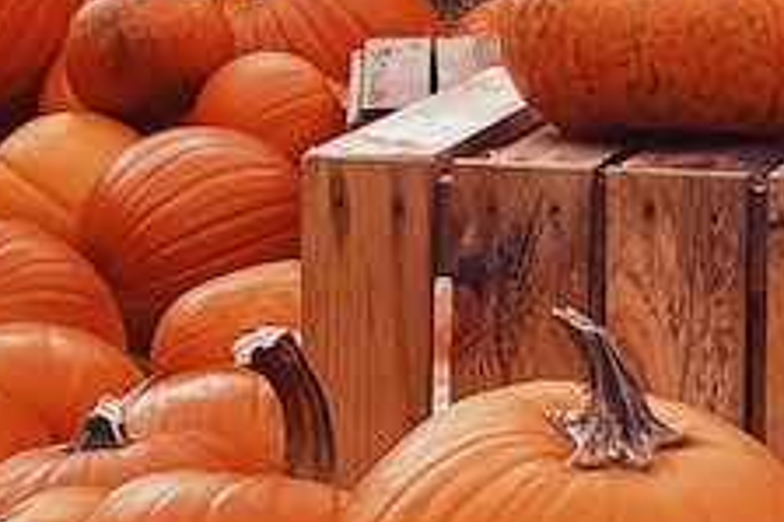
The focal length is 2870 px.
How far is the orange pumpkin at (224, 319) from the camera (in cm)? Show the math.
Edge pixels: (148, 352), (301, 293)
Physical size ~ 21.5 cm
Apparent size = sqrt((301 - 148)**2 + (352 - 293)**2) = 164 px
Depth = focal length * physical size / apparent size = 2870 * 21.5 / 164 = 376.2 cm
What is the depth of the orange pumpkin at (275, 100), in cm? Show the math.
Edge pixels: (208, 79), (344, 126)
Physical size ~ 22.6 cm
Apparent size = sqrt((344 - 208)**2 + (126 - 79)**2) = 144 px
Depth = focal length * physical size / apparent size = 2870 * 22.6 / 144 = 450.4 cm
